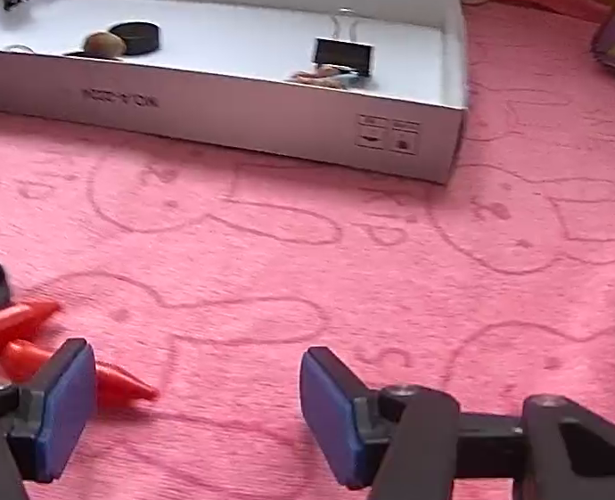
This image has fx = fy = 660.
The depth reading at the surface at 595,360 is 20.4 cm.
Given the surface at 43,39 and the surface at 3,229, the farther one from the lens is the surface at 43,39.
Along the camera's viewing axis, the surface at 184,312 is 21.0 cm out.
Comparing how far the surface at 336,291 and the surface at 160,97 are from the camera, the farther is the surface at 160,97.
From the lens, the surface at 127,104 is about 29.0 cm away.
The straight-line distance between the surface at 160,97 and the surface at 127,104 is 1.8 cm.
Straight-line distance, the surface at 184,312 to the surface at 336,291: 5.1 cm.
